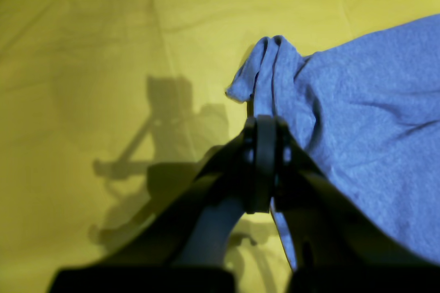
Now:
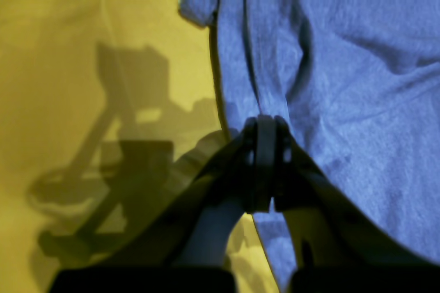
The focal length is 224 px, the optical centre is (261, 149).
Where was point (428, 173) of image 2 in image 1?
[435, 205]
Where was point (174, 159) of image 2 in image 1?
hidden
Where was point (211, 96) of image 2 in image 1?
hidden
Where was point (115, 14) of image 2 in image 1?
[183, 99]
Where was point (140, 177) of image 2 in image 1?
hidden
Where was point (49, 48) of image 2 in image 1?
[142, 126]
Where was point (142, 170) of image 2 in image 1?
hidden
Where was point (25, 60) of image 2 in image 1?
[128, 134]
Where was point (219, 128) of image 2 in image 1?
hidden
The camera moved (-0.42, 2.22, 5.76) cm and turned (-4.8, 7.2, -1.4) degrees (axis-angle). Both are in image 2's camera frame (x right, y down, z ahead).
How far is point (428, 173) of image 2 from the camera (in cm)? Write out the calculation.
Same point in image 1: (435, 205)
Lens distortion: small
With the camera's turn undone = (435, 205) rotated by (4.8, -7.2, 1.4) degrees = (390, 185)
Parallax in x = 390 - 428 = -38 px
Pixels from centre = 390 - 261 = 129 px
Depth = (focal length * move right - pixels from centre * move ahead) / parallax = (224 * (-0.42) - 129 * 5.76) / (-38) = (-94.08 - 743.04) / (-38) = -837.12 / (-38) = 22.0 cm
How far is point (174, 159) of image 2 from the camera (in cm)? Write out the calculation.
Same point in image 1: hidden, so can't triangulate
Depth ≈ 16.2 cm
